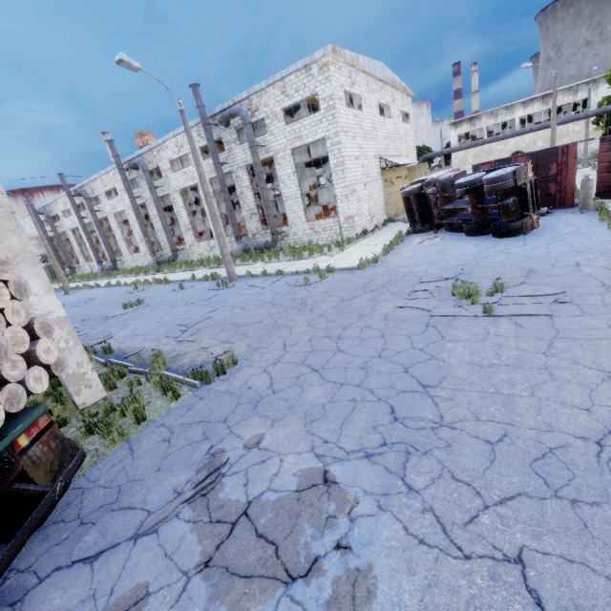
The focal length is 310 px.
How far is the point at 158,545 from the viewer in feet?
11.6

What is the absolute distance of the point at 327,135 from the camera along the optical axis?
19.9 metres

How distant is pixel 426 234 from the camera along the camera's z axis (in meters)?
17.8

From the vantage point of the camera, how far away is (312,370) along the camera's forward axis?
6.38m

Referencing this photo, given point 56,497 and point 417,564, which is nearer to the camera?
point 417,564

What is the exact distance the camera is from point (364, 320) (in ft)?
27.0

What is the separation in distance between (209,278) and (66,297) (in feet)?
55.6

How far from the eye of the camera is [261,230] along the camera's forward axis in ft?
84.7

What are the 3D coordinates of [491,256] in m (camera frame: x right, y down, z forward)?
(6.76, -1.79, 11.12)

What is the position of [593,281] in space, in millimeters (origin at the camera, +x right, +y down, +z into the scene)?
(7015, -593, 7445)

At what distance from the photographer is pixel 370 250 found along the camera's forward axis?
16.8 metres

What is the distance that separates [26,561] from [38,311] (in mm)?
4530

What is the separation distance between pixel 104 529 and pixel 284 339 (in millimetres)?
5151

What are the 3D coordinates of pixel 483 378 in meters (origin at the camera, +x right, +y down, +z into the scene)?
(2.91, 1.20, 5.00)

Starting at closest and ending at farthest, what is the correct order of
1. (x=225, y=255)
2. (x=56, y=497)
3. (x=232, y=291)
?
(x=56, y=497) → (x=232, y=291) → (x=225, y=255)

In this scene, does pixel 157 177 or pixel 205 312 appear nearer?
pixel 205 312

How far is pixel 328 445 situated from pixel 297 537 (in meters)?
1.28

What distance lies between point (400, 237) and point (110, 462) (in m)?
16.1

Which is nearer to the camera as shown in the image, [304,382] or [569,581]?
[569,581]

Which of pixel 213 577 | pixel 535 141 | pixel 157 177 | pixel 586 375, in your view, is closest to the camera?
pixel 213 577

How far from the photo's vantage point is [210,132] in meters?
23.5

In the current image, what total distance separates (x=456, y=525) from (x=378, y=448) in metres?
1.24

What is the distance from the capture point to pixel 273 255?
21312 millimetres
